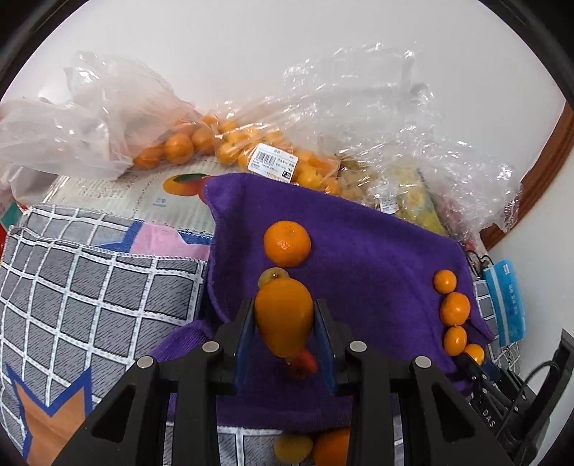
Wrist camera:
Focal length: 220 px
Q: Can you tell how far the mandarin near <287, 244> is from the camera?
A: The mandarin near <287, 244> sits about 18.0 centimetres away.
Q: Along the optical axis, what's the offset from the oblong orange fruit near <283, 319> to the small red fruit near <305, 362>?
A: by 3.4 centimetres
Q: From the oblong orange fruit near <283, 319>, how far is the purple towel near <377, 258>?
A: That's roughly 17.4 centimetres.
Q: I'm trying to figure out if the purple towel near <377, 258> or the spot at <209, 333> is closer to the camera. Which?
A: The spot at <209, 333> is the nearer one.
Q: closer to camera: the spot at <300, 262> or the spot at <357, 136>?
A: The nearer one is the spot at <300, 262>.
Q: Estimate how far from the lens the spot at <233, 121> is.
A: I'd estimate 24.5 centimetres.
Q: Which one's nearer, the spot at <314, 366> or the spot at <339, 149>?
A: The spot at <314, 366> is closer.
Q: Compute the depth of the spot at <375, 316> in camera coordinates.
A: It's roughly 19.4 centimetres from the lens.
